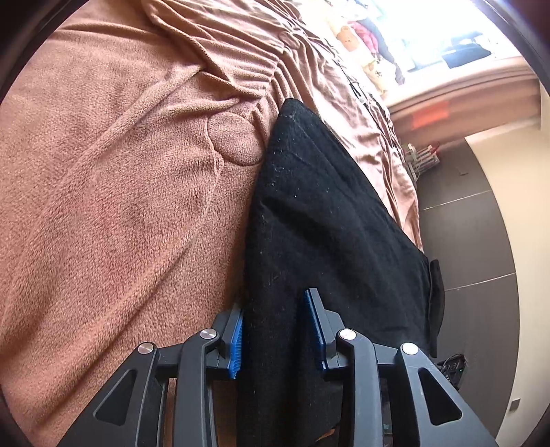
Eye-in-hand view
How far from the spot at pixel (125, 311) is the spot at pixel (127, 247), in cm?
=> Approx. 2.7 cm.
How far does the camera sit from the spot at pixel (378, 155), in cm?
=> Approx. 45.8 cm.
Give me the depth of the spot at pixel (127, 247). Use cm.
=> Approx. 7.6 cm.
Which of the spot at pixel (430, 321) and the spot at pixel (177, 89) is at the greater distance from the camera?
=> The spot at pixel (430, 321).
